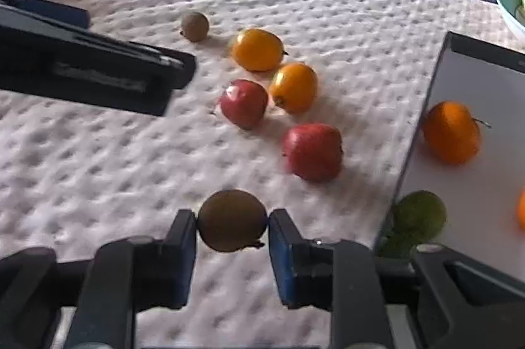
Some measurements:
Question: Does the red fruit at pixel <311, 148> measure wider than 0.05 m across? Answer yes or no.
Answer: No

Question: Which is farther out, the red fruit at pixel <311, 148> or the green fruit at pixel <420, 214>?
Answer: The red fruit is farther.

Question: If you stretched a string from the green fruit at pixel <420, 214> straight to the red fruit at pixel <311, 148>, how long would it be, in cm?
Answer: Close to 7.0 cm.

